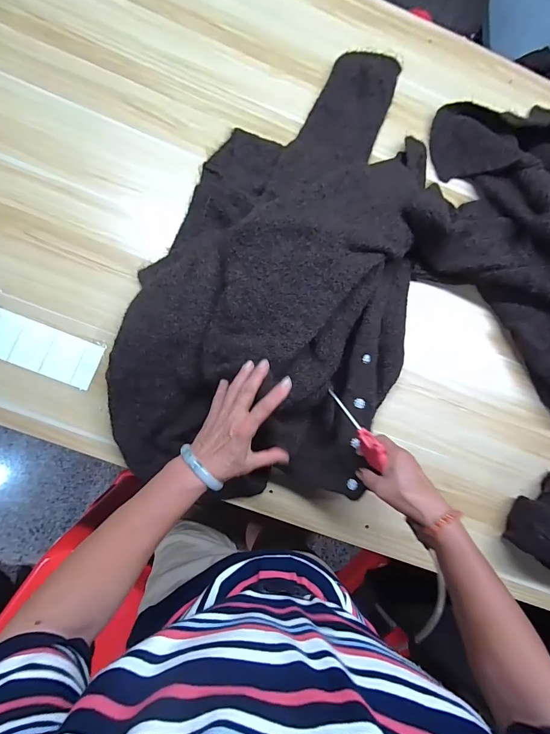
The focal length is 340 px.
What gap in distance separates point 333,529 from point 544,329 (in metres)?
0.507

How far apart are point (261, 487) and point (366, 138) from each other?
2.120 ft

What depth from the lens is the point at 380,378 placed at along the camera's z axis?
55.9cm

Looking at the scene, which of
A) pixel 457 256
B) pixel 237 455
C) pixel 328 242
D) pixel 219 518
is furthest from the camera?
pixel 219 518

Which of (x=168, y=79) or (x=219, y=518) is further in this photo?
(x=219, y=518)

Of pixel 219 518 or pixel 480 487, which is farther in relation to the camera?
pixel 219 518

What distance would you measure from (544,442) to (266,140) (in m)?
0.742

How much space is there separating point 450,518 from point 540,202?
0.534 m

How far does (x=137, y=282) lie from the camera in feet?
1.938

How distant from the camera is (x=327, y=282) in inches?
20.02

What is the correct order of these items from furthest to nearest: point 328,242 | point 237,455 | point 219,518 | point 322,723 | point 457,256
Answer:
point 219,518
point 457,256
point 328,242
point 237,455
point 322,723

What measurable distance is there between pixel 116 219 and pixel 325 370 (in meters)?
0.438

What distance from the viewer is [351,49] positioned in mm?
683

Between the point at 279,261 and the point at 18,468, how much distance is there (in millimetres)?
1182

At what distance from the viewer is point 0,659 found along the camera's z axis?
0.242 metres

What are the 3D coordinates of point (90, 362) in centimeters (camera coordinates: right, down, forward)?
(-30.2, -0.5, 56.6)

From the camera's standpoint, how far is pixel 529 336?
0.599 meters

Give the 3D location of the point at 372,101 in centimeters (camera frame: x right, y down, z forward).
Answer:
(18.0, -48.2, 65.7)

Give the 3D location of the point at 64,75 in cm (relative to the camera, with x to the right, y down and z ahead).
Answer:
(-36.0, -49.4, 63.0)

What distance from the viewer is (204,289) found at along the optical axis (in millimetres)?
535

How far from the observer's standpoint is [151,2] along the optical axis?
65.5 cm

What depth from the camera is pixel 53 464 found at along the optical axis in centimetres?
116.9

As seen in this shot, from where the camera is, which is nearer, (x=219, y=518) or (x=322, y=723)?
(x=322, y=723)
